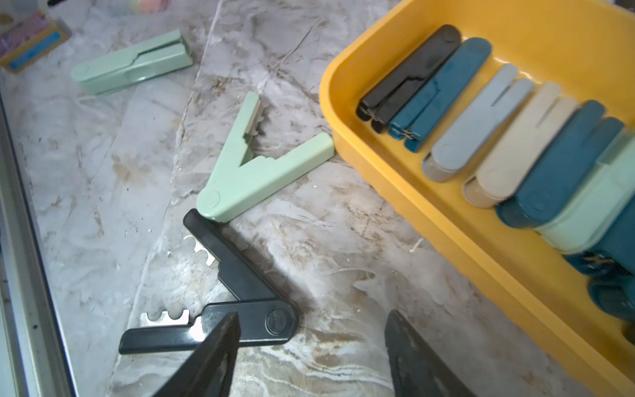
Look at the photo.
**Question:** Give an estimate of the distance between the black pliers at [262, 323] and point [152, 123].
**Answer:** 11 inches.

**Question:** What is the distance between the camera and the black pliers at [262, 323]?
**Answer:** 7 inches.

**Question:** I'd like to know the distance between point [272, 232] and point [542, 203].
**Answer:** 9 inches.

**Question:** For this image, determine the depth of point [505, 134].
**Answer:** 8 inches.

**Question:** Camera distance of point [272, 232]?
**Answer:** 9 inches.

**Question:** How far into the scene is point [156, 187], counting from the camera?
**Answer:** 10 inches.

